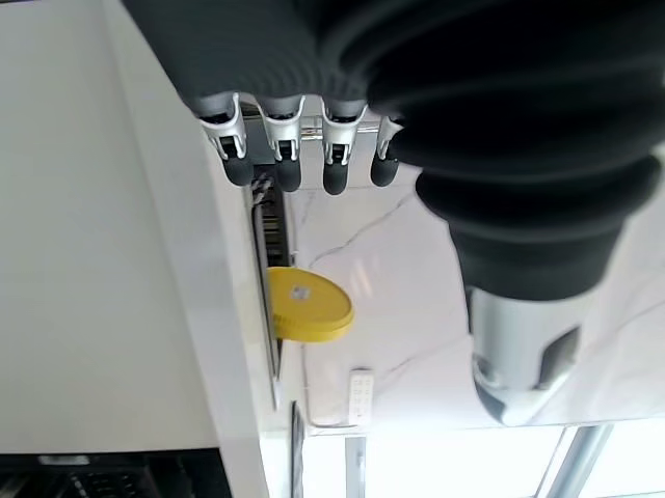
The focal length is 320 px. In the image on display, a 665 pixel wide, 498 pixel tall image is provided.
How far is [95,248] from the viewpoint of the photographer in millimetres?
268

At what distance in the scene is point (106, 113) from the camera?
22.7 cm

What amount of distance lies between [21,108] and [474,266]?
1.026 ft

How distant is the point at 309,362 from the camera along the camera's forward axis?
38.06 inches

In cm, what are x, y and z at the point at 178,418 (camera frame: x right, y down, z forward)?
(-17.1, 16.4, 35.1)

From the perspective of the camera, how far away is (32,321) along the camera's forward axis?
0.295m

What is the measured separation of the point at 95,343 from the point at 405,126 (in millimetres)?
357

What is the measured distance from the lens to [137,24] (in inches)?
2.51

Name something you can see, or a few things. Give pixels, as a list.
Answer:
- yellow plate (308, 303)

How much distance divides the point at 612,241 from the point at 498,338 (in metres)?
0.031

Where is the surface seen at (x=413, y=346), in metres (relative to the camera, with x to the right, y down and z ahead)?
(0.227, 0.237, 0.968)

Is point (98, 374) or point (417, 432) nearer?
point (98, 374)

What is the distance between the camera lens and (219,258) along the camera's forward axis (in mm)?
239

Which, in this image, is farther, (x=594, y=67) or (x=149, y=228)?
(x=149, y=228)

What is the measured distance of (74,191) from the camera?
0.816 ft

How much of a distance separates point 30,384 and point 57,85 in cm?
29.1

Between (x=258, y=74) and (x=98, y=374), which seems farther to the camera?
(x=98, y=374)

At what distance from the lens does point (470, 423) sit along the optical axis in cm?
111.7
